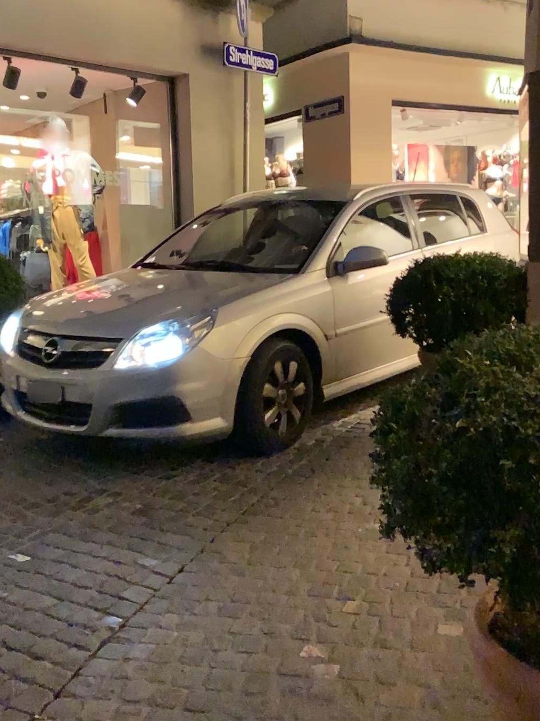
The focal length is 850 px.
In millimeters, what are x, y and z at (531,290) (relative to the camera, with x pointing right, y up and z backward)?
(1386, 371, -4458)

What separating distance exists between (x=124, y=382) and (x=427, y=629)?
2.11 m

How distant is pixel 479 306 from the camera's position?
169 inches

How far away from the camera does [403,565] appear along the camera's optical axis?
308 centimetres

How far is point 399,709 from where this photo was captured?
2227 mm

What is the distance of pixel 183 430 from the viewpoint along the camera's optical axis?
167 inches

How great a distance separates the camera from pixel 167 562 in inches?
127

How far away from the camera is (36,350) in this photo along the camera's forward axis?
457 cm

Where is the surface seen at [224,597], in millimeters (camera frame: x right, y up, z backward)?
(-154, -796, -2911)

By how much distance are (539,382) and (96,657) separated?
1.71m

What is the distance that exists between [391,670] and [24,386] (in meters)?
2.85

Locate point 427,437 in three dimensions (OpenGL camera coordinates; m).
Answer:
(0.29, -0.14, -1.58)

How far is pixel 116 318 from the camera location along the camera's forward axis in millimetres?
4437

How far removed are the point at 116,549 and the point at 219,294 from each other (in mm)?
1662

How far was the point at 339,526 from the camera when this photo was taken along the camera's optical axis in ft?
11.5

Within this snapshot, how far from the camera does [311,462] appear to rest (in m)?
4.36
